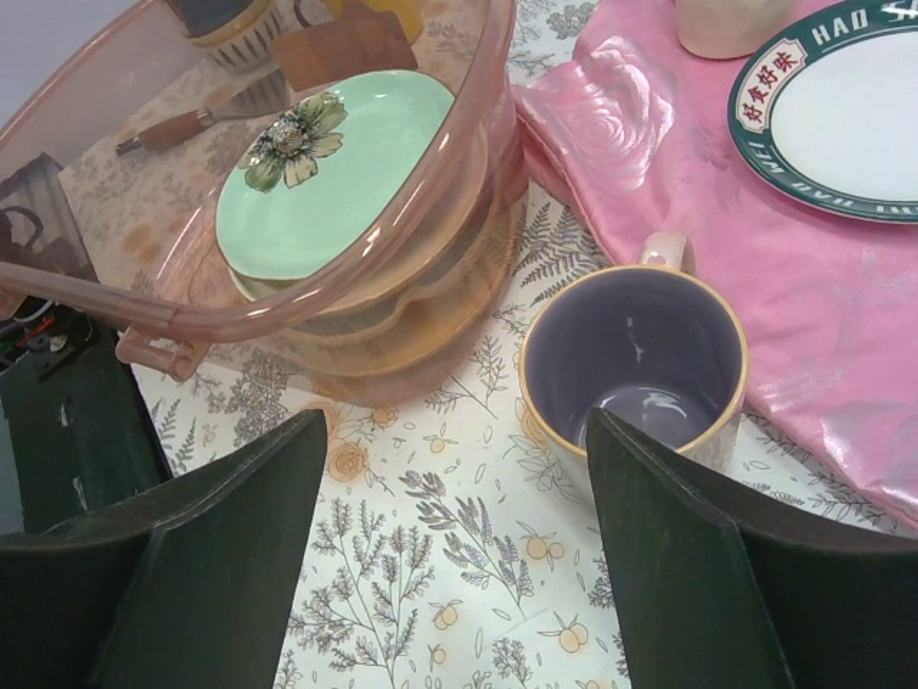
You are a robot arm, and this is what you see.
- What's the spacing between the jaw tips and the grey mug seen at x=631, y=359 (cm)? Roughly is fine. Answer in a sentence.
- It measures 16 cm.
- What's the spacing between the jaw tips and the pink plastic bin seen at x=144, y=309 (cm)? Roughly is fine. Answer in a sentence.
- It measures 19 cm.
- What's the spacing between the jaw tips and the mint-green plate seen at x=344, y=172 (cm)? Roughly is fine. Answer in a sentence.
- It measures 32 cm.
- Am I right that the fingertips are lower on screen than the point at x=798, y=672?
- No.
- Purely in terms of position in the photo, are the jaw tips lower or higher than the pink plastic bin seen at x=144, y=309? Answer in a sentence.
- In the photo, the jaw tips appear lower than the pink plastic bin seen at x=144, y=309.
